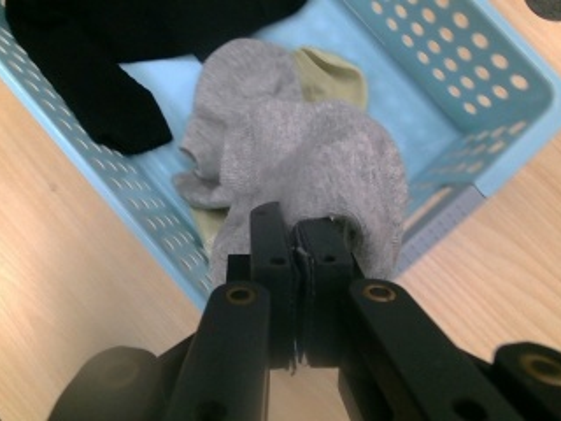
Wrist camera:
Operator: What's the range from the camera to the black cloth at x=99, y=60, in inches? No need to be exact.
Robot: The camera is 10in from the black cloth at x=99, y=60.
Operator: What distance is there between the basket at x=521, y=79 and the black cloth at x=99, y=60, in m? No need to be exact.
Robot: About 0.26m, straight-line.
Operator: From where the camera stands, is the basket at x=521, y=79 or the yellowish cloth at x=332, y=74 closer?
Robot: the basket
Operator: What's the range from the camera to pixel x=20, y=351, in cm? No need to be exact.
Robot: It's roughly 28cm from the lens.
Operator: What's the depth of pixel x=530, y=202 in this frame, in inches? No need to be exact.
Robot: 11in or so.
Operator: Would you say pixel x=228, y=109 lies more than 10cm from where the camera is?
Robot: yes
